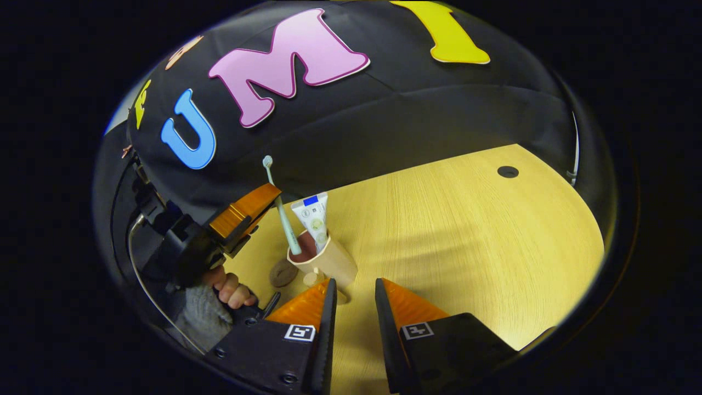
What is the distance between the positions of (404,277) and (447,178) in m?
0.27

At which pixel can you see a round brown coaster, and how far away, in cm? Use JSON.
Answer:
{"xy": [283, 272], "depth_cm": 34.9}

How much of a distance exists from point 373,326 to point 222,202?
0.82 meters

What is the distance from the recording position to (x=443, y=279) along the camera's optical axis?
7.62 inches

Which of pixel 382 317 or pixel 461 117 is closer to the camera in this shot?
pixel 382 317

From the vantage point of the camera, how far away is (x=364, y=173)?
51.7 cm

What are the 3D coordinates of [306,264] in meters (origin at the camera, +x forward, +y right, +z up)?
(0.204, -0.056, -0.088)

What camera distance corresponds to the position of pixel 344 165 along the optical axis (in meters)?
0.50

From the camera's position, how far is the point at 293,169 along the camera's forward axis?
0.53 m

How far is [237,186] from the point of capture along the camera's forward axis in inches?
23.47

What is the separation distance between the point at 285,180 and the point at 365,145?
30.1 centimetres

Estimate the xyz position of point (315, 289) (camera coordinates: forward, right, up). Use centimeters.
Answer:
(11.9, -2.8, -7.6)

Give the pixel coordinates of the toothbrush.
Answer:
(278,206)

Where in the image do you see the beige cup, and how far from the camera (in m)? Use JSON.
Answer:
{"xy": [334, 264], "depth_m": 0.231}

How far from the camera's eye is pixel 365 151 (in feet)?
1.49

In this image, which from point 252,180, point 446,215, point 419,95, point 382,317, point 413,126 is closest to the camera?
point 382,317

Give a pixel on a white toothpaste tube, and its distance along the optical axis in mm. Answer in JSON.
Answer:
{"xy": [312, 218], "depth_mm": 219}

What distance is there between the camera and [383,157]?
1.530 feet

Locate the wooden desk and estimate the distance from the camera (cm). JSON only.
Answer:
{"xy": [466, 230], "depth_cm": 23.6}

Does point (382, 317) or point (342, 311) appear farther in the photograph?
point (342, 311)

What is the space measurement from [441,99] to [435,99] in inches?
0.67

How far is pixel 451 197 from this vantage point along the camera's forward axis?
1.015 feet
